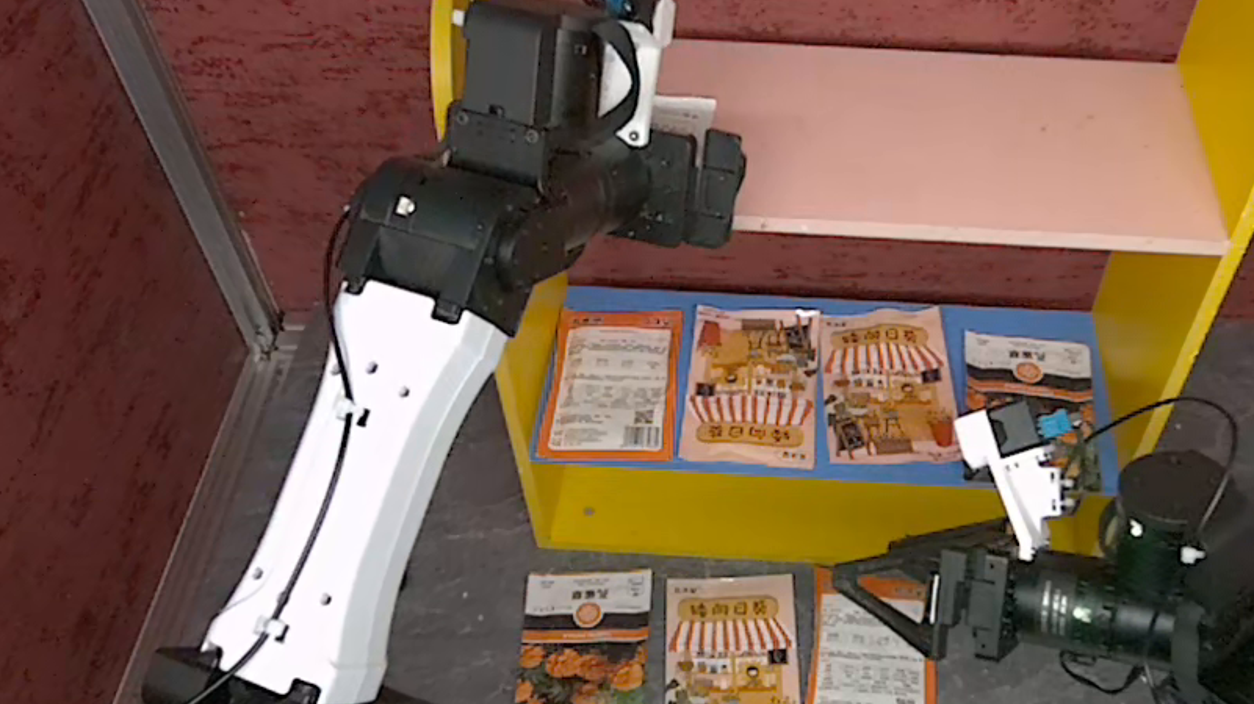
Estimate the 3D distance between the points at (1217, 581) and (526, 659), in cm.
60.8
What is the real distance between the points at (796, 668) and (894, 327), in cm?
31.5
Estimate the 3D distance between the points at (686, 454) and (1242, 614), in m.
0.469
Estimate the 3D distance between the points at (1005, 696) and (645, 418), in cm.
38.6
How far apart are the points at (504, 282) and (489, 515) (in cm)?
61.4
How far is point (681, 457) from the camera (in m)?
0.928
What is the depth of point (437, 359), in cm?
48.9
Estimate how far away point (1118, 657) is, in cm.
62.9
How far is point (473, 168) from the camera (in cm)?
54.5
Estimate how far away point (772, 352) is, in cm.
100.7
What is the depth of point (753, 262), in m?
1.215
